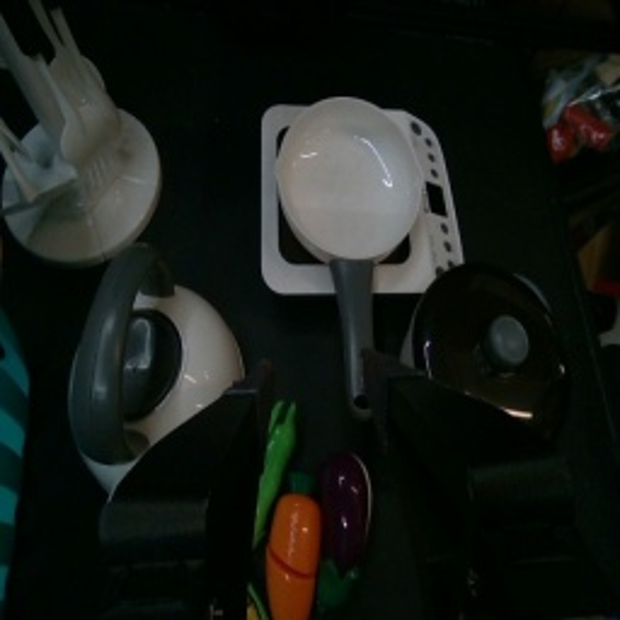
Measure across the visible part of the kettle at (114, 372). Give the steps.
True size ~ 9.7 cm
Edges: (68, 413), (199, 298)
Apparent size = sqrt((199 - 68)**2 + (413 - 298)**2) = 174 px
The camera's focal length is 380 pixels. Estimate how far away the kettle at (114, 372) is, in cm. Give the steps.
Distance = focal length * true size / apparent size = 380 * 9.7 / 174 = 21.2 cm
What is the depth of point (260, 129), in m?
0.384
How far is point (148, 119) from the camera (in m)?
0.372
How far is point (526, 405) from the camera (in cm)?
25.4
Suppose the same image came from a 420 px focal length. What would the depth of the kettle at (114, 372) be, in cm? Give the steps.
Distance = focal length * true size / apparent size = 420 * 9.7 / 174 = 23.4 cm
